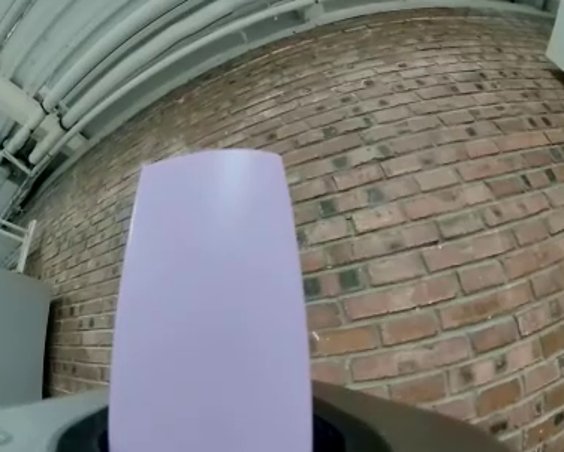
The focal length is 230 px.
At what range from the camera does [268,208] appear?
0.274 feet

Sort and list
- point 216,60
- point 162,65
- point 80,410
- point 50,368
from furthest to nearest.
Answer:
1. point 216,60
2. point 162,65
3. point 50,368
4. point 80,410

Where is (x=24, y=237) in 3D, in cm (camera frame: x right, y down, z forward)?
(-156.8, 0.5, 83.4)

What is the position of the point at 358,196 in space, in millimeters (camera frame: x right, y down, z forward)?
(183, -71, 553)

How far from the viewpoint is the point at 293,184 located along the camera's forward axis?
2.001 feet

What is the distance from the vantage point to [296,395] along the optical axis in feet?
0.20

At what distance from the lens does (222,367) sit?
0.06 m

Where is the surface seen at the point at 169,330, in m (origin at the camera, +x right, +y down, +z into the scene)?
(-0.033, 0.031, 0.057)

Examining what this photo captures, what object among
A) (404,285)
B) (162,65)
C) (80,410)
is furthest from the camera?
(162,65)

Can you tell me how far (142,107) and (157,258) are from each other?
5.135 feet

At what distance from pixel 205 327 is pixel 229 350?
1.0 cm

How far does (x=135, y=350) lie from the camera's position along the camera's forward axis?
0.169 ft

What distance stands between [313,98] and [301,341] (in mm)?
844

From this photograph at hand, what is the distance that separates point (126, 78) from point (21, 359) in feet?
4.67

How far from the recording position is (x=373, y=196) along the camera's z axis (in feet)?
1.79

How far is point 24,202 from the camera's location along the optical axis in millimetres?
1316

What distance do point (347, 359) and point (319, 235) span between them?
0.889 ft

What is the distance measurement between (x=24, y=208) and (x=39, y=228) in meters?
0.88

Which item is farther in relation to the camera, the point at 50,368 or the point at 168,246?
the point at 50,368

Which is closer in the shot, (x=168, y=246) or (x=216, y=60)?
(x=168, y=246)

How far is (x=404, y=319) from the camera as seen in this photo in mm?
413

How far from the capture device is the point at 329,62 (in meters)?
0.85

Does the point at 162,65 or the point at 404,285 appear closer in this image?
the point at 404,285
